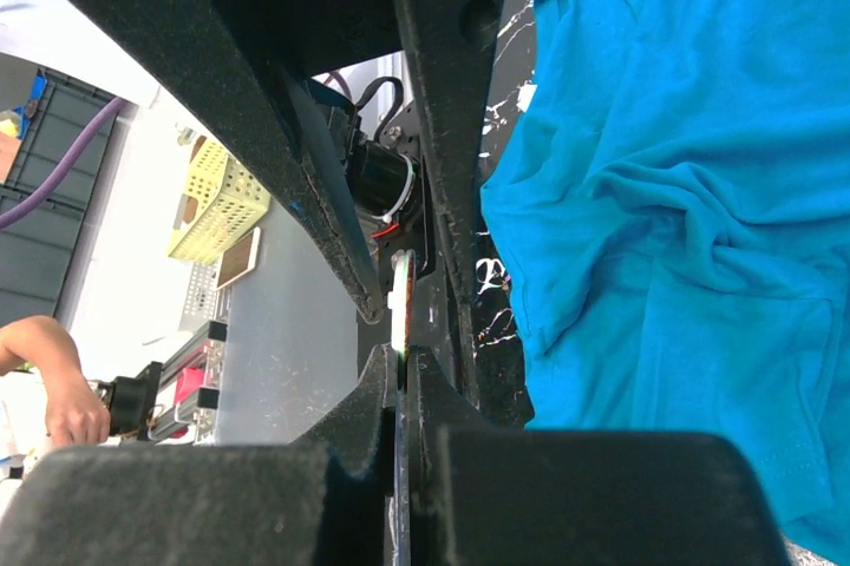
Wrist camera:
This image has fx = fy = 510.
Relative to my gripper, is the shirt @ 713,237 on the left or the right?
In the photo, the shirt @ 713,237 is found to the right of the gripper.
Still short of the shirt @ 713,237 after the jaws advance 4 inches straight ahead?
No.
